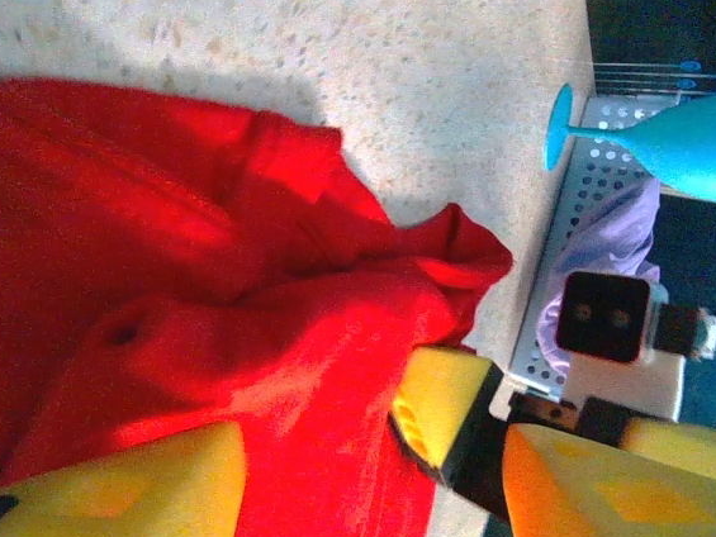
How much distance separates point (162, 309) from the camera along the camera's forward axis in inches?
3.76

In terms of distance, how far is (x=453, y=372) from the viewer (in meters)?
0.222

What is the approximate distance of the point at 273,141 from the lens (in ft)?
0.410

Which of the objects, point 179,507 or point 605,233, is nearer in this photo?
point 179,507

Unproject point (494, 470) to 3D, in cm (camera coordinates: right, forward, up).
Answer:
(6.5, 23.1, -9.5)

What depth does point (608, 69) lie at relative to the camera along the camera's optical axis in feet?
1.614

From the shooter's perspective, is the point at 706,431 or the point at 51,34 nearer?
the point at 51,34

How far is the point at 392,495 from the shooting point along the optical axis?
0.241 meters

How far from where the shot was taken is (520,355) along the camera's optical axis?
523mm

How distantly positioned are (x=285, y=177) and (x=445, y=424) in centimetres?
14.5

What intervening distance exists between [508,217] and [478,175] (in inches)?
3.69

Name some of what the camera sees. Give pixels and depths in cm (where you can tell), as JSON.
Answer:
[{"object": "blue goblet", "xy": [683, 137], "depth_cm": 36.1}, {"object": "white lattice basket", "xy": [556, 284]}, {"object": "lavender t-shirt", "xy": [607, 237], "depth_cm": 44.6}]

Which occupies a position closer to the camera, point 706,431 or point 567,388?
point 706,431

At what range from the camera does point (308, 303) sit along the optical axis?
0.119 metres

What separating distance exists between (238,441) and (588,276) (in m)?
0.206

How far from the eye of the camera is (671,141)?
1.208 ft

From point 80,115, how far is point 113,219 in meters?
0.020

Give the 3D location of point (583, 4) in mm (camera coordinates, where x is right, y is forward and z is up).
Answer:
(185, 398, 217)
